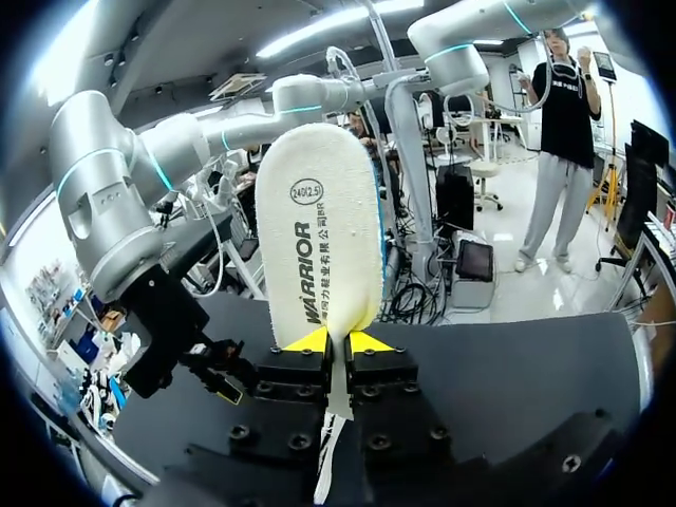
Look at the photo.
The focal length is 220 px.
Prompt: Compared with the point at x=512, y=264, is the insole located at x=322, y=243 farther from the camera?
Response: no

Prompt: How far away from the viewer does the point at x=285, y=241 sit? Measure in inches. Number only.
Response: 3.8

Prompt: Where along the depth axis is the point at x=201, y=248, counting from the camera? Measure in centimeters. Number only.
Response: 117.9

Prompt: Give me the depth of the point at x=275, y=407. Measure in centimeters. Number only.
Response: 5.7

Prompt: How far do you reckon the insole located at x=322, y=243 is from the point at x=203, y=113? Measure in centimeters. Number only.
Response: 608.8

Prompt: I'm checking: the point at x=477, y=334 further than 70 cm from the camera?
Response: no

